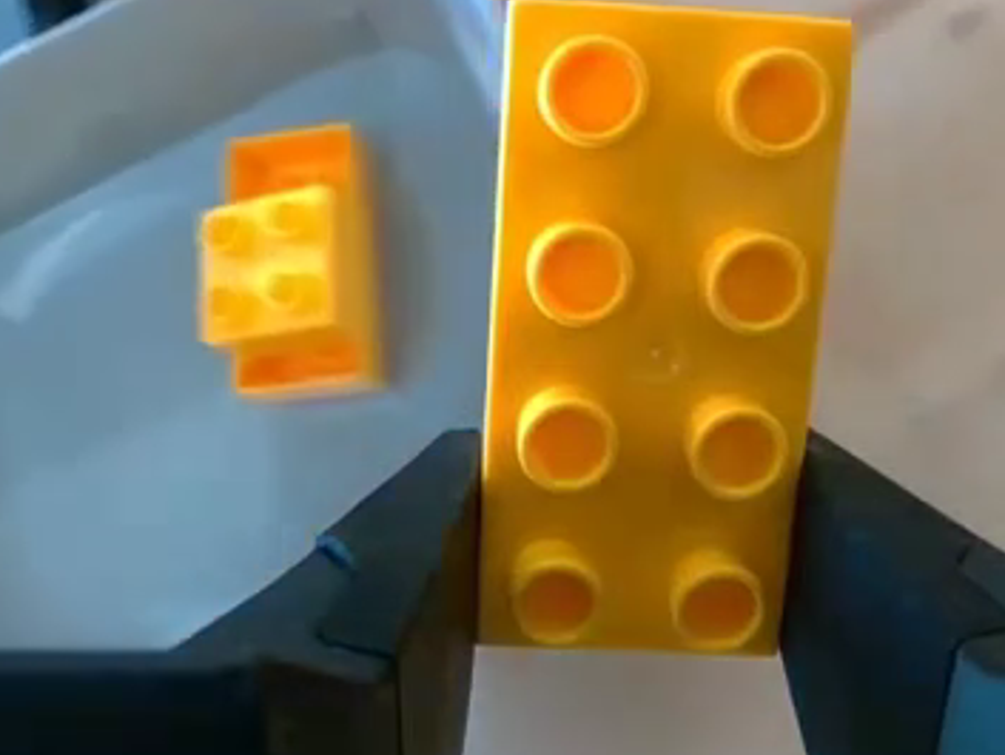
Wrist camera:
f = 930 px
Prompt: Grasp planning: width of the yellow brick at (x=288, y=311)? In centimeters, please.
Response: 4.0 centimetres.

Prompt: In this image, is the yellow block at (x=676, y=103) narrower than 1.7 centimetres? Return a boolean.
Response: False

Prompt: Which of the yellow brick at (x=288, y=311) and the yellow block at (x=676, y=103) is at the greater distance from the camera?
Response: The yellow brick.

